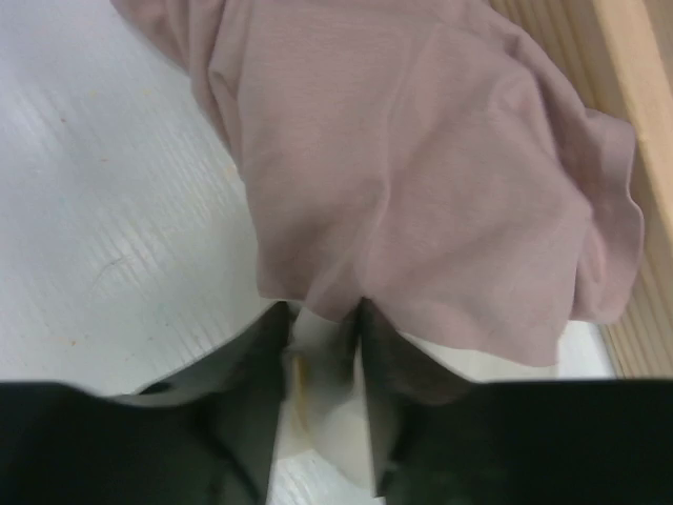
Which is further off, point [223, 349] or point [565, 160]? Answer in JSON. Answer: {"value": "point [565, 160]"}
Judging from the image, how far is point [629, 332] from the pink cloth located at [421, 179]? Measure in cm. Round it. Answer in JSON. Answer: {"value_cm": 12}
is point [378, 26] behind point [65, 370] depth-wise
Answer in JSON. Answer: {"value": false}
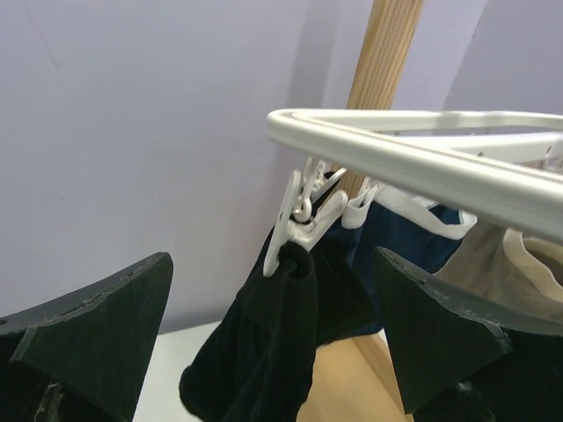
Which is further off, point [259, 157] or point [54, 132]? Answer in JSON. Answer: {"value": "point [259, 157]"}
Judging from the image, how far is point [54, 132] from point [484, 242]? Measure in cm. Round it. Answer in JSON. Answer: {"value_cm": 45}
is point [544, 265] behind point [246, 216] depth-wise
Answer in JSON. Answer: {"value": false}
